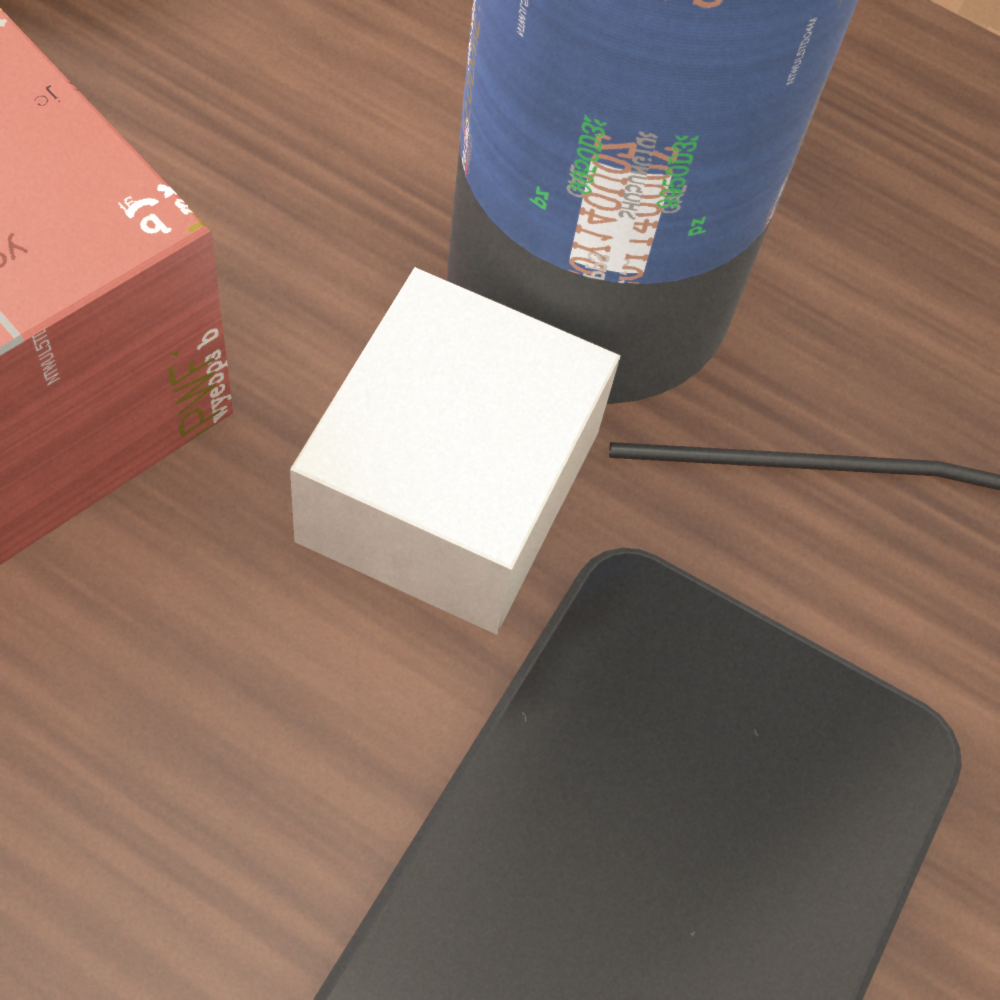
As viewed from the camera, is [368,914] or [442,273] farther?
[442,273]

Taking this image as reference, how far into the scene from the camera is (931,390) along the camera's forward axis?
0.31 metres

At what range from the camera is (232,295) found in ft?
0.99

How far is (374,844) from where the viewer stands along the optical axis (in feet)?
0.83

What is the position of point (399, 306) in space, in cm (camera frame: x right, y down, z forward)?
(-1.8, -3.5, 27.1)

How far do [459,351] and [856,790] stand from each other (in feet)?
0.34

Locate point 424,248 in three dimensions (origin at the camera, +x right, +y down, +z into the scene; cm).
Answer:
(-1.6, -5.2, 31.3)

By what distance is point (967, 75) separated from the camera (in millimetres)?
352

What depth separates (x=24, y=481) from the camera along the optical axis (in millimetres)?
256

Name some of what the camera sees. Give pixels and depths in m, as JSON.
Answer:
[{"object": "block", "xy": [451, 448], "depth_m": 0.258}]

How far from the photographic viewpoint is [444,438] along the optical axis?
259 mm

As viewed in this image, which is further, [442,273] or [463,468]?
[442,273]

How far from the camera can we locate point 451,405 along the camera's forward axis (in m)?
0.26

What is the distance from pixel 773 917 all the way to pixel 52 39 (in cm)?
23.7

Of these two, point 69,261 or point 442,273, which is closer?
point 69,261

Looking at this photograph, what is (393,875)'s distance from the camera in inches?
9.62

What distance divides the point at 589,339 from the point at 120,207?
0.09 metres

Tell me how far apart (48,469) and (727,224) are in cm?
12.3
